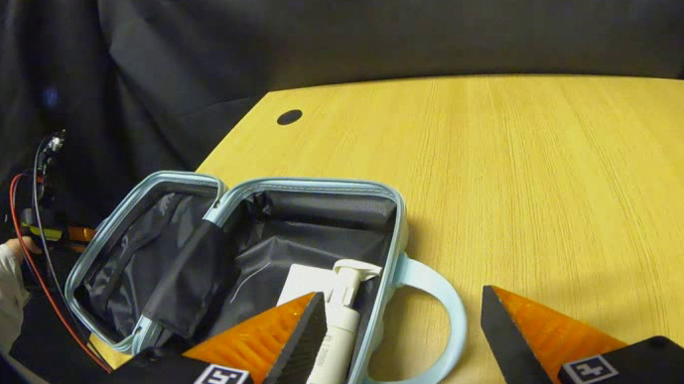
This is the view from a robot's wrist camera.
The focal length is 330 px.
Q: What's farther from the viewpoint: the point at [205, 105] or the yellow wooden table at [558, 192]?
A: The point at [205, 105].
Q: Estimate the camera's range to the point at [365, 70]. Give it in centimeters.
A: 59.8 cm.
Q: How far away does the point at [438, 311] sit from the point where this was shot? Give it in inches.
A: 11.4 in.
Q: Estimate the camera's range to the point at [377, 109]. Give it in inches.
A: 22.5 in.
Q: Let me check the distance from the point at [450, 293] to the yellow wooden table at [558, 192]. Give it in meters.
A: 0.214 m.
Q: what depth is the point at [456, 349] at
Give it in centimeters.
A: 23.1 cm.
